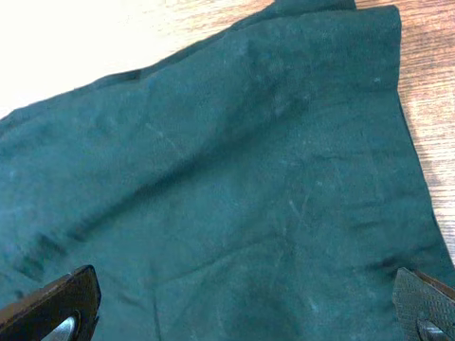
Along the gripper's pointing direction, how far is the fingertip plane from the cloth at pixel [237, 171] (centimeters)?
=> around 12.7 centimeters
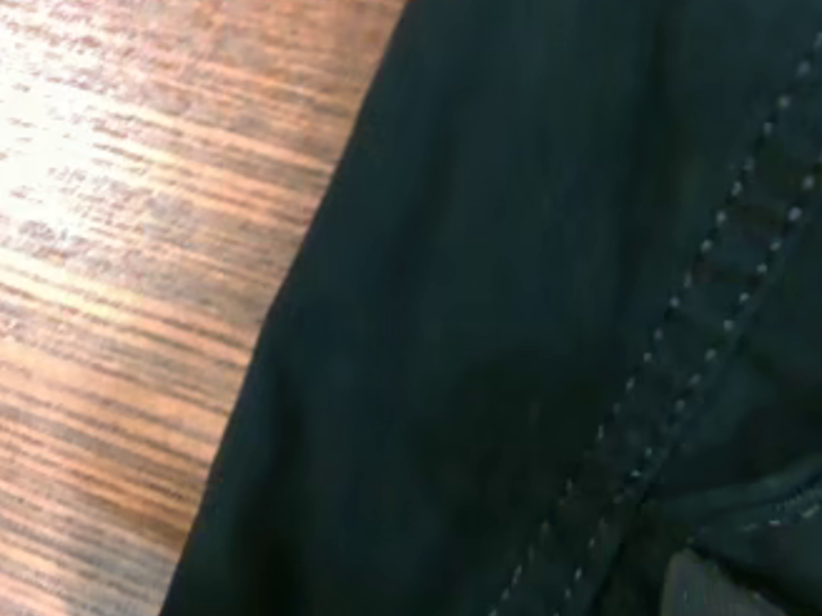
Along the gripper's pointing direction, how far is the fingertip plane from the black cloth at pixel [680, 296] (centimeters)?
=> around 1.7 centimeters
